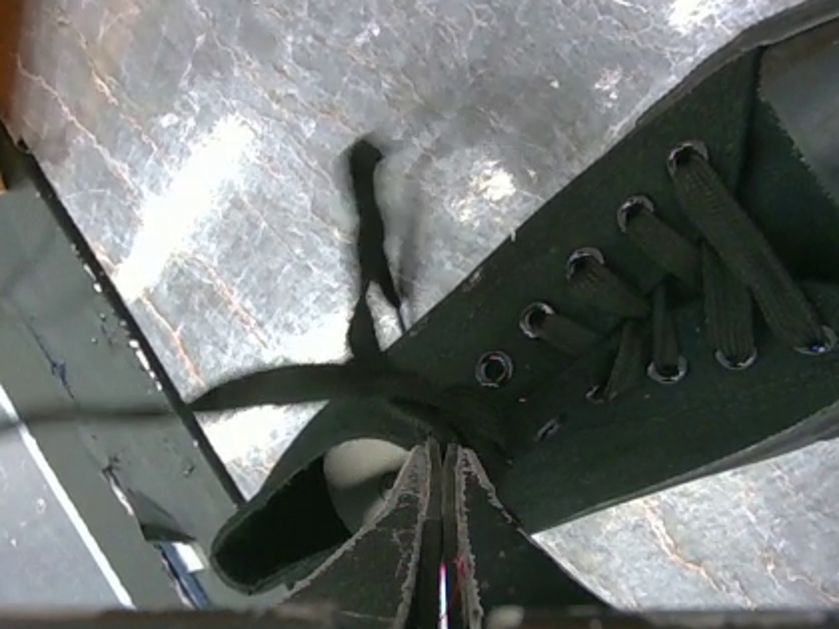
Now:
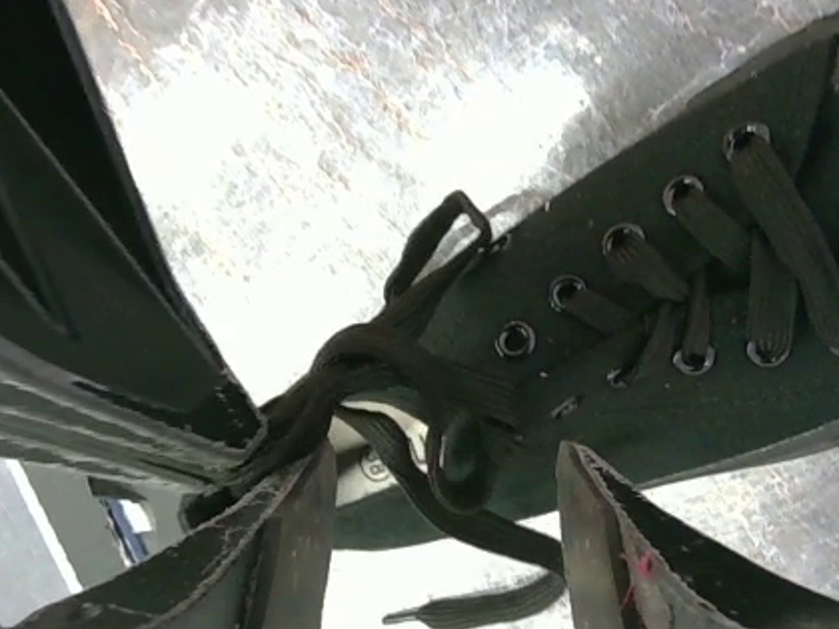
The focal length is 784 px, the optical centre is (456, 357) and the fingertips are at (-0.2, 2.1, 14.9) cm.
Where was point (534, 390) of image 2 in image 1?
[517, 414]
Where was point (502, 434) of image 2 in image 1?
[497, 458]
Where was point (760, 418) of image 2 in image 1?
[740, 419]
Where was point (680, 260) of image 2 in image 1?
[637, 279]
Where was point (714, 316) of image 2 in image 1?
[678, 328]
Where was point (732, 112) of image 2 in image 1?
[671, 131]
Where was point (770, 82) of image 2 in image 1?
[702, 99]
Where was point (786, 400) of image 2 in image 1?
[761, 400]
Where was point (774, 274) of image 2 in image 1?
[726, 283]
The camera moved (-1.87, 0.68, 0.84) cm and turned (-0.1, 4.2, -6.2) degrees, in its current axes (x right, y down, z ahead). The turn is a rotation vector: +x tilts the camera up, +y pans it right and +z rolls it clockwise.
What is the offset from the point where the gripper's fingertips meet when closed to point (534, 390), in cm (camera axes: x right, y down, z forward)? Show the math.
Same point in image 1: (517, 414)
Lens distortion: small
With the camera's turn undone = (517, 414) rotated by (0.1, -4.2, 6.2) degrees = (453, 416)
Parallax in x = 453 - 534 = -81 px
Pixels from centre = 453 - 456 = -3 px
Depth = (focal length * move right - pixels from centre * move ahead) / parallax = (784 * (-1.87) - (-3) * 0.84) / (-81) = (-1466.08 - (-2.52)) / (-81) = -1463.56 / (-81) = 18.1 cm
Right of the camera = (x - centre x) * depth / focal length = (534 - 456) * 18.1 / 784 = 1.8 cm
Down from the camera = (y - centre y) * depth / focal length = (390 - 357) * 18.1 / 784 = 0.8 cm
Offset = (right, down, depth) - fingertips = (1.8, 0.8, 18.1) - (-0.2, 2.1, 14.9) = (2.0, -1.3, 3.2) cm
Between the fingers? no
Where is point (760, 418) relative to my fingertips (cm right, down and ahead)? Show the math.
Same point in image 1: (740, 419)
Lens distortion: small
With the camera's turn undone = (740, 419) rotated by (0.1, -4.2, 6.2) degrees = (669, 443)
Parallax in x = 669 - 760 = -91 px
Pixels from centre = 669 - 456 = 213 px
Depth = (focal length * move right - pixels from centre * move ahead) / parallax = (784 * (-1.87) - 213 * 0.84) / (-91) = (-1466.08 - 178.92) / (-91) = -1645 / (-91) = 18.1 cm
Right of the camera = (x - centre x) * depth / focal length = (760 - 456) * 18.1 / 784 = 7.0 cm
Down from the camera = (y - centre y) * depth / focal length = (418 - 357) * 18.1 / 784 = 1.4 cm
Offset = (right, down, depth) - fingertips = (7.0, 1.4, 18.1) - (-0.2, 2.1, 14.9) = (7.2, -0.7, 3.2) cm
Between the fingers? no
